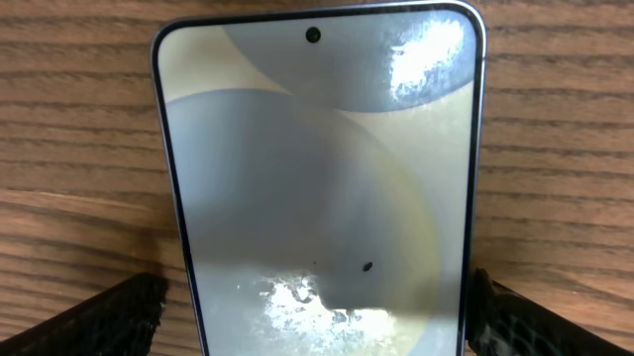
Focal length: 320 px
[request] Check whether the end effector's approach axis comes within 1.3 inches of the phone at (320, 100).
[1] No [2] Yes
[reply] 1
